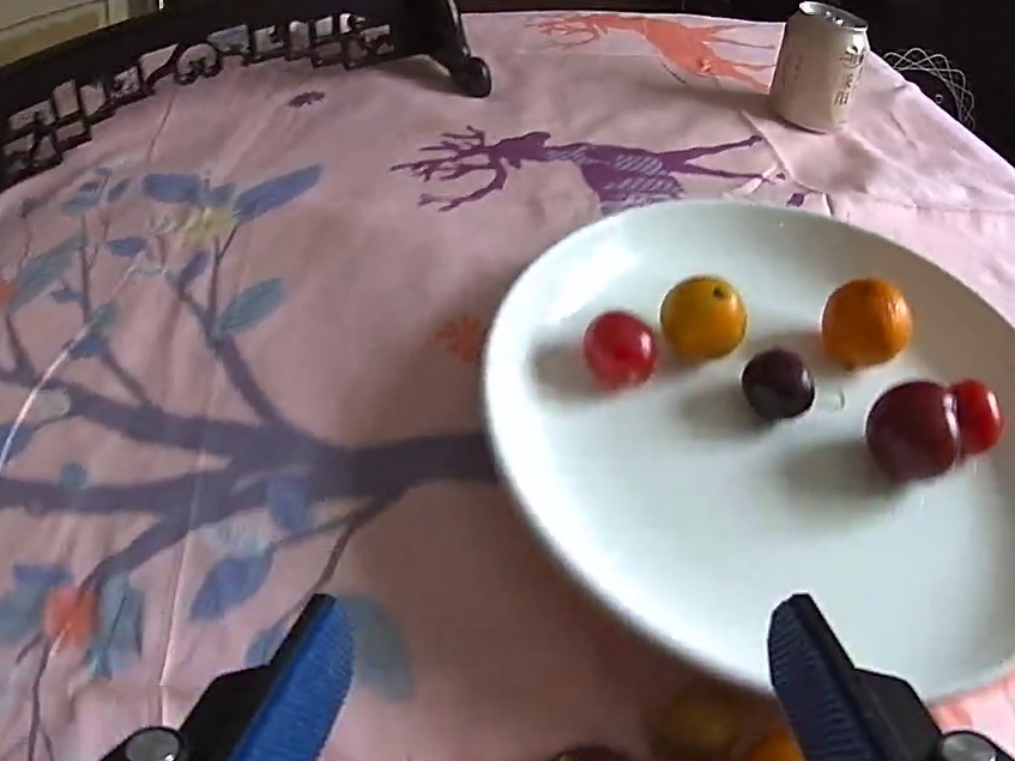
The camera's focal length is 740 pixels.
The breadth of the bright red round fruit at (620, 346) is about 28 mm.
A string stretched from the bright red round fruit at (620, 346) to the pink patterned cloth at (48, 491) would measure 237 mm.
